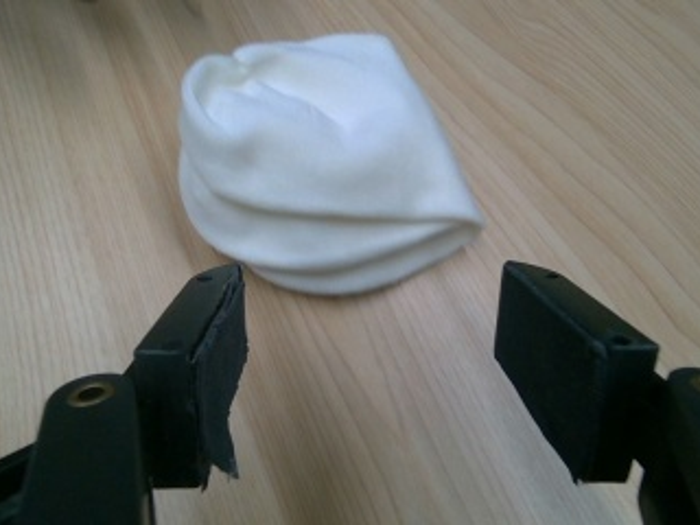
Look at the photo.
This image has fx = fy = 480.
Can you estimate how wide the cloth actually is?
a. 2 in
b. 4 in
b. 4 in
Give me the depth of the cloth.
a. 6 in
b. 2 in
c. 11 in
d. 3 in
a. 6 in
